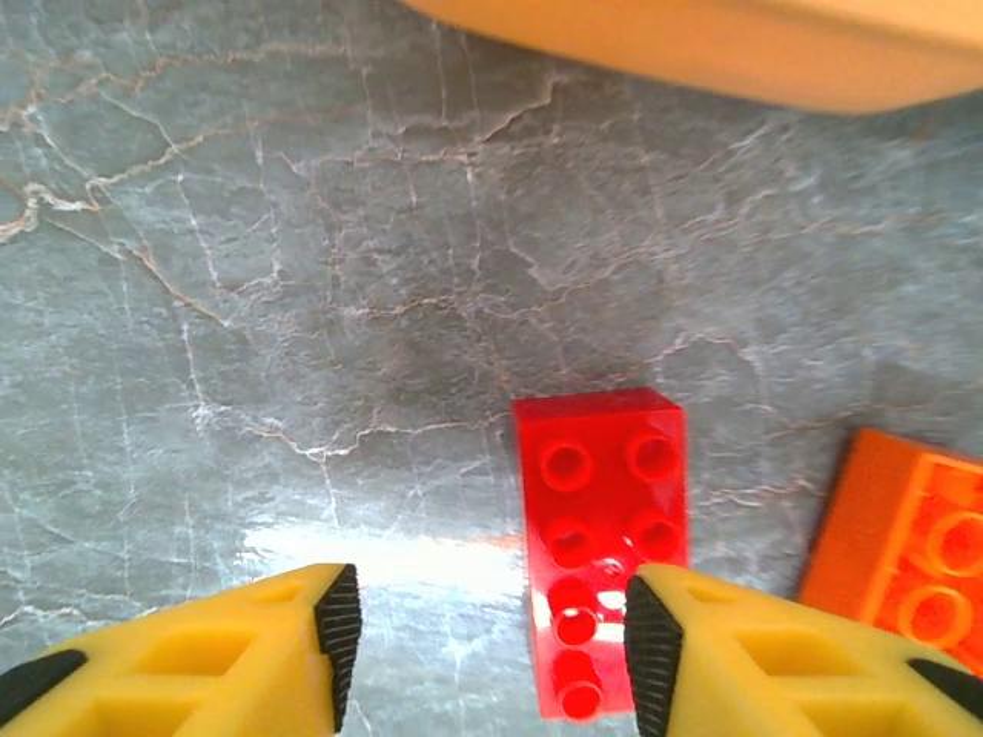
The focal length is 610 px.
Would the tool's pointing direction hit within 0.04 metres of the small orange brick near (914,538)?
No
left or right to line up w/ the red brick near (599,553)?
Right
